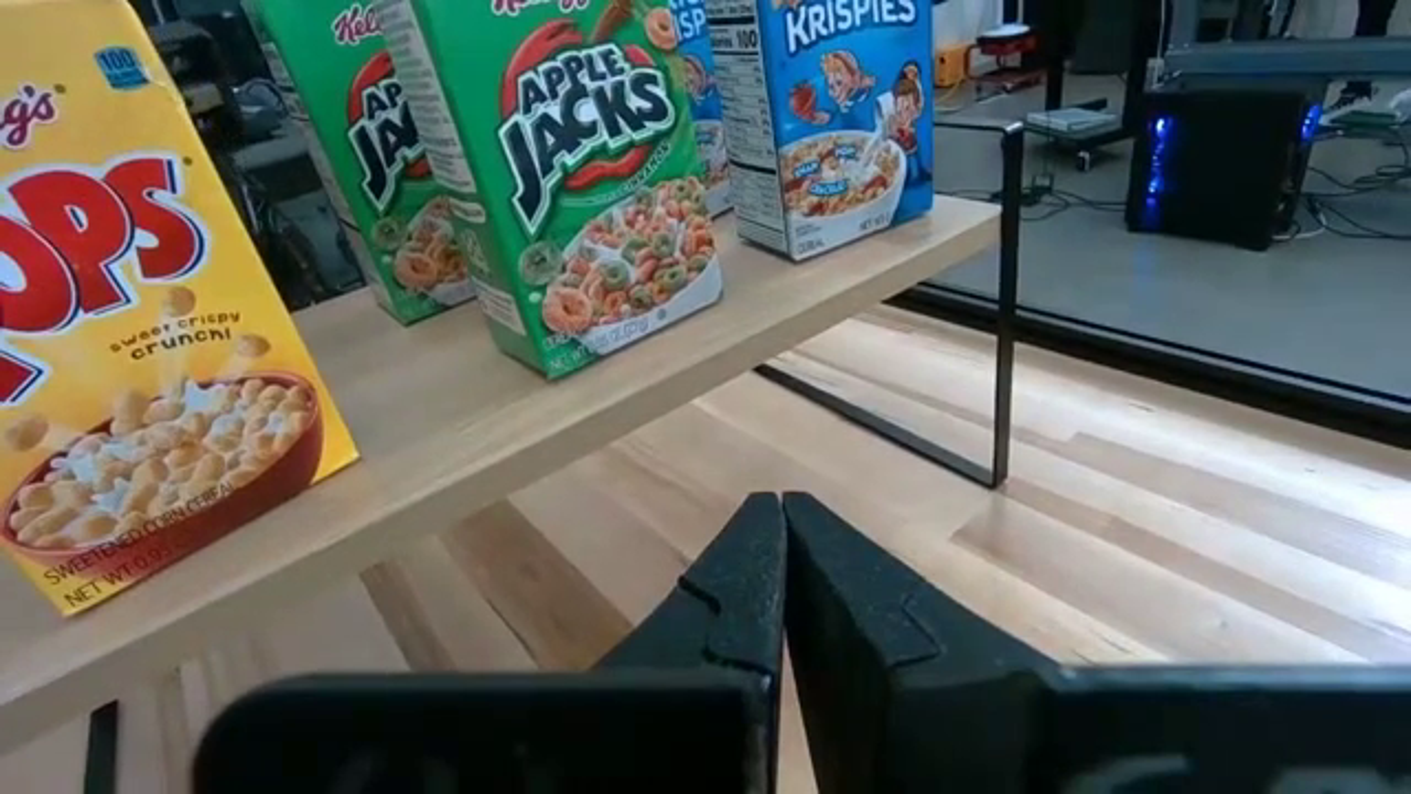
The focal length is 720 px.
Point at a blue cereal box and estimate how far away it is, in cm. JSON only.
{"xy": [821, 58], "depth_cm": 25.5}
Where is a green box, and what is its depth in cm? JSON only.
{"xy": [545, 95], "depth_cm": 20.2}
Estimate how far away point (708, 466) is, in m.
0.42
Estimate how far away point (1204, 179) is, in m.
2.44
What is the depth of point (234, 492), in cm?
18.9
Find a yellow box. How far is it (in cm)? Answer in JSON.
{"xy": [173, 428], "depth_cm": 17.6}
